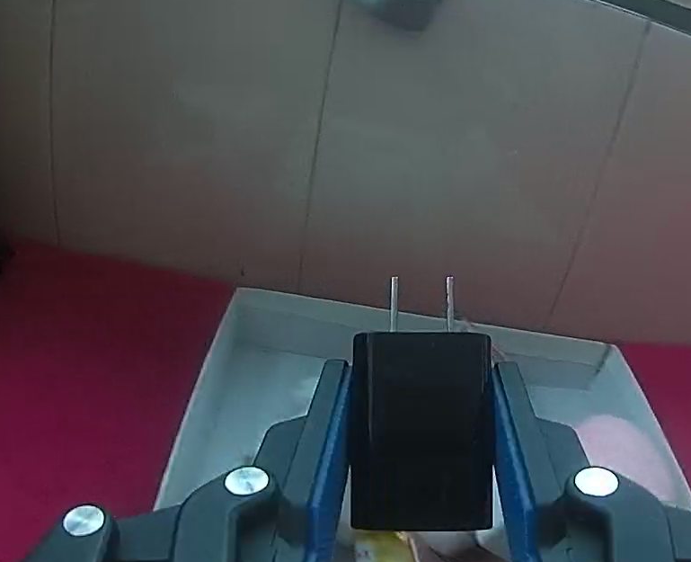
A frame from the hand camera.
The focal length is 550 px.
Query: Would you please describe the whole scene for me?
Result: A gripper with two dark fingers is holding a black plug adapter with its two metal prongs pointing up. Behind and below it is a white tray with a few items in it, resting on a reddish surface in front of a pale wall with dark seams.
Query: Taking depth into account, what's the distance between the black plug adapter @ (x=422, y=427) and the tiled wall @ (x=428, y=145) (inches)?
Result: about 10.2 inches
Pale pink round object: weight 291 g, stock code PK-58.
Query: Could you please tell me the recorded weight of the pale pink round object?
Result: The pale pink round object's recorded weight is 291 g.
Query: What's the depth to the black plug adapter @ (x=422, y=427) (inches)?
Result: about 4.4 inches
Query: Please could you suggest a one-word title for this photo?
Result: Gripped
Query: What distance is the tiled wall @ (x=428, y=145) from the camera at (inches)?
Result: about 13.3 inches
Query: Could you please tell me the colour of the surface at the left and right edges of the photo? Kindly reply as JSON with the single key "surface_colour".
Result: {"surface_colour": "deep pinkish red"}
